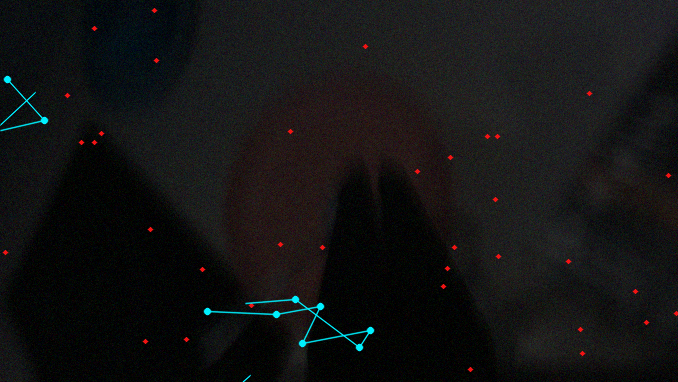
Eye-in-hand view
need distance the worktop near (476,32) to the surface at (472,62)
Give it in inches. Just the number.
1.0
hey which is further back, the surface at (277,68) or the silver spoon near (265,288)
surface at (277,68)
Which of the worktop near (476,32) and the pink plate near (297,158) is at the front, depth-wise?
worktop
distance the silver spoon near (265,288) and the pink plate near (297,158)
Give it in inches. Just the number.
4.6
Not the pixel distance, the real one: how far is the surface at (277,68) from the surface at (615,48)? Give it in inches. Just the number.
10.7
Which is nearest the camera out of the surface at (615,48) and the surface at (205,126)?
surface at (615,48)
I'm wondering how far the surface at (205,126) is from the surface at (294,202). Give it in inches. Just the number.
5.9
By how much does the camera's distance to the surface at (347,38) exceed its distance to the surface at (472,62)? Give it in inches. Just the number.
2.0
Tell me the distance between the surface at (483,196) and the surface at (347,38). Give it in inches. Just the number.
7.3
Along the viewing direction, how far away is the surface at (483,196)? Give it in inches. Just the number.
9.6
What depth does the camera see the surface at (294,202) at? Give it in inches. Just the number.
12.0
